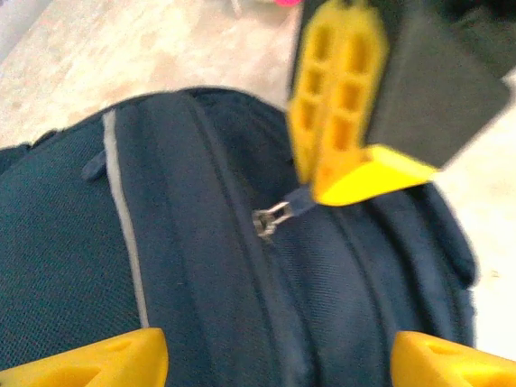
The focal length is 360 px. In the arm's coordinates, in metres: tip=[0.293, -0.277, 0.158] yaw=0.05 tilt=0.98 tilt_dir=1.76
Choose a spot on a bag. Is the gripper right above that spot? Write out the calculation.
Bag: pixel (345, 284)
Spot straight below the gripper: (295, 362)
Error right in the picture ≈ 0.019 m
Error up in the picture ≈ 0.030 m
Picture right, in the arm's axes = (cos(yaw), sin(yaw)) = (cos(0.05), sin(0.05)) = (0.999, 0.050)
Picture up, in the arm's axes = (-sin(yaw), cos(yaw)) = (-0.050, 0.999)
Move = error right * picture right + error up * picture up = 0.019 * (0.999, 0.050) + 0.030 * (-0.050, 0.999) = (0.017, 0.031) m
Target = tip + move = (0.293, -0.277) + (0.017, 0.031) = (0.310, -0.246) m
Distance to move = sqrt(0.017^2 + 0.031^2) = 0.035 m
Lined up (within 0.02 m)? 0.035 >= 0.02, so no
